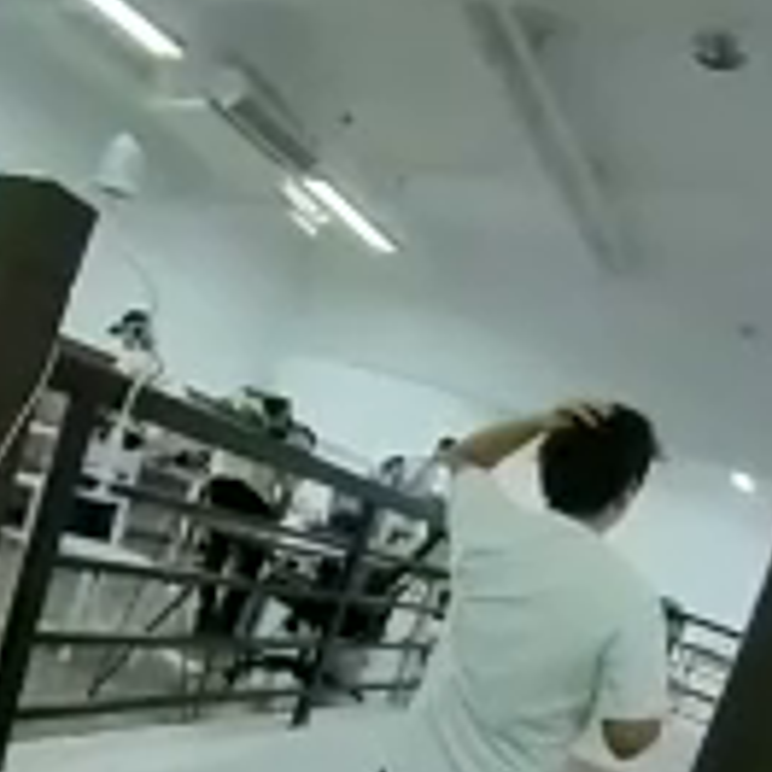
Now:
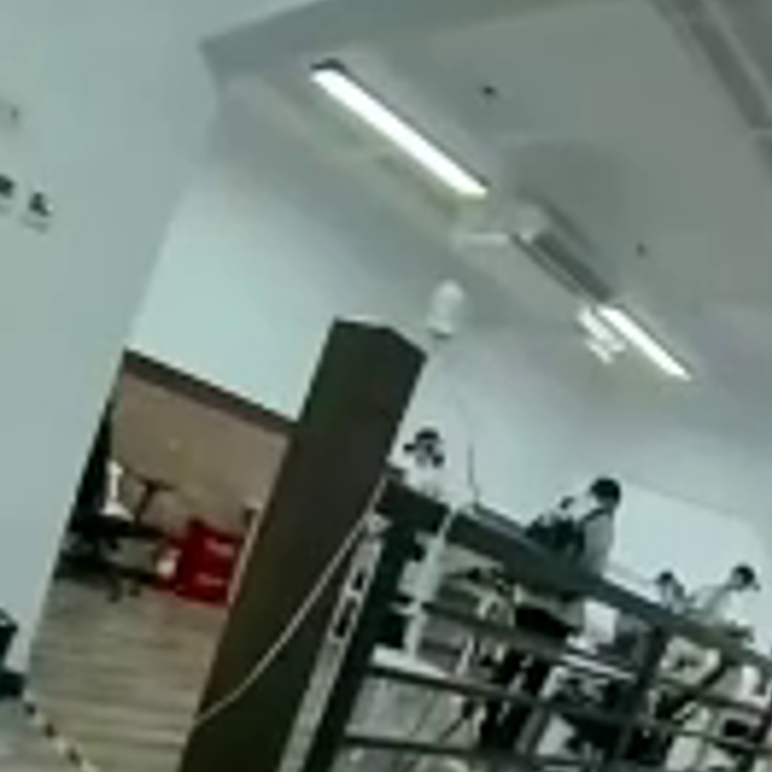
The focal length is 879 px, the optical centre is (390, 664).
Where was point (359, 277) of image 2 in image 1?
[28, 132]
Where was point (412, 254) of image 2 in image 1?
[91, 111]
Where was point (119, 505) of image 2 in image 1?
out of view
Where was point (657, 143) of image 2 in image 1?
[364, 6]
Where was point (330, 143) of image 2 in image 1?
out of view
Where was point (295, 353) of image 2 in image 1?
out of view
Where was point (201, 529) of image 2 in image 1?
out of view
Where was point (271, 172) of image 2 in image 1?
out of view
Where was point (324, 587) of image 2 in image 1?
out of view
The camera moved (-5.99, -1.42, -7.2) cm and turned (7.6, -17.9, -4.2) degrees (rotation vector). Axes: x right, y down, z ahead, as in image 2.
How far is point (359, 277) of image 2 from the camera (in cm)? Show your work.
In image 1: (28, 132)
Lens distortion: too large to triangulate
Depth by eye ≈ 578.9 cm
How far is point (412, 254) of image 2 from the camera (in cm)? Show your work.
In image 1: (91, 111)
Lens distortion: too large to triangulate
Depth by eye ≈ 597.8 cm
